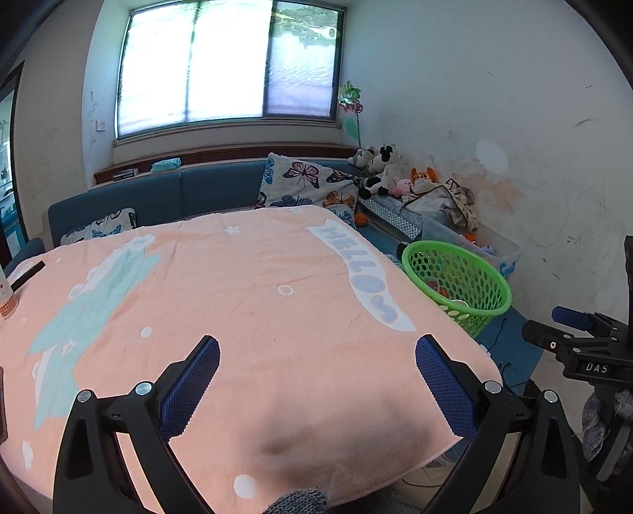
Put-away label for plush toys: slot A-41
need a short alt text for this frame A pink patterned cloth spread out in front of a curved blue sofa beneath a window.
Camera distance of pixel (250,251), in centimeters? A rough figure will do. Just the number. 49
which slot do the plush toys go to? A-41
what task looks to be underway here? Spreading a cloth over a table
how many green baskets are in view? One
